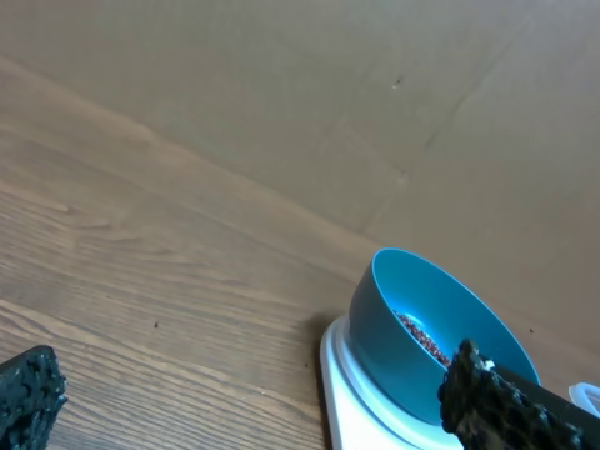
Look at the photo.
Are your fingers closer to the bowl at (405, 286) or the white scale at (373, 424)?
The white scale.
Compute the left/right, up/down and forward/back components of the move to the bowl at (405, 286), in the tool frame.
Right by 15.0 cm; down by 17.1 cm; forward by 28.1 cm.
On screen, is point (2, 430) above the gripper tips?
No.
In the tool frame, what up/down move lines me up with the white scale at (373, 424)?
Down by 20.4 cm.
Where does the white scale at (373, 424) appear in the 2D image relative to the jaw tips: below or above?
Below.
